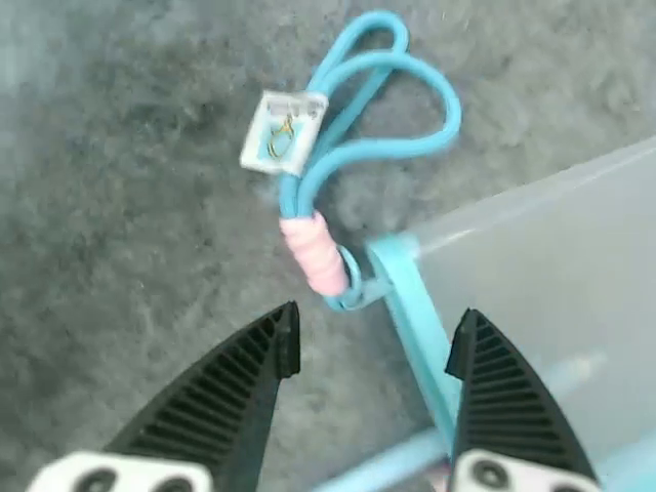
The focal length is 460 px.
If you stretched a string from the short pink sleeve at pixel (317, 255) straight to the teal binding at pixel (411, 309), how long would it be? 3.7 cm
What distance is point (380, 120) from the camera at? 18.2 cm
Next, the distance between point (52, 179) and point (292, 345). 11.9 cm
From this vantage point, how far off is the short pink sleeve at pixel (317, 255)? 16.1 cm
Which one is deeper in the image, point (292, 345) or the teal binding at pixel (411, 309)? The teal binding at pixel (411, 309)
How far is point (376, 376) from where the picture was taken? 18.4 cm
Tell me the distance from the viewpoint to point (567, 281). 18.9 cm
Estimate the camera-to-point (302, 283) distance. 18.1 cm
